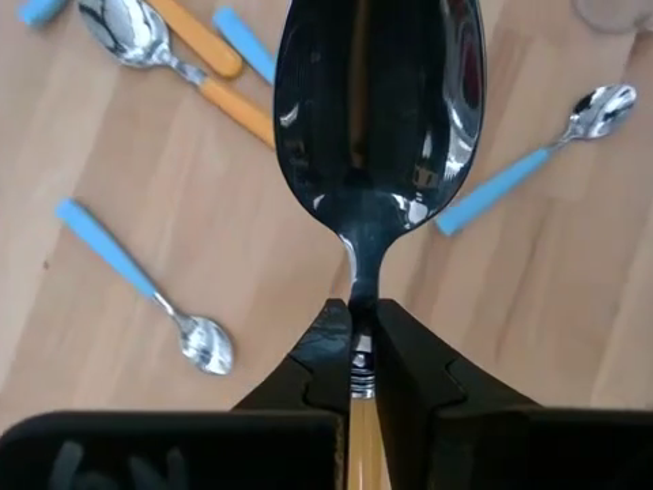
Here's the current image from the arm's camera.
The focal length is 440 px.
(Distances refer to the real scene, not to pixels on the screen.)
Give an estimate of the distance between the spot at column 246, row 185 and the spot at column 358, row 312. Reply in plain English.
The distance separating the spot at column 246, row 185 and the spot at column 358, row 312 is roughly 0.217 m.

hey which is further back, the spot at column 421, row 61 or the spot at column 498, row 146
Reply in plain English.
Out of the spot at column 421, row 61 and the spot at column 498, row 146, the one further from the camera is the spot at column 498, row 146.

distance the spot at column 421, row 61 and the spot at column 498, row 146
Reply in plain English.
Between the spot at column 421, row 61 and the spot at column 498, row 146, the distance is 0.238 m.

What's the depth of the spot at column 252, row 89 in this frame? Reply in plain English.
In this image, the depth of the spot at column 252, row 89 is roughly 0.302 m.

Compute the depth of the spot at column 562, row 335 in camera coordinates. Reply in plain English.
The scene depth at the spot at column 562, row 335 is 0.301 m.

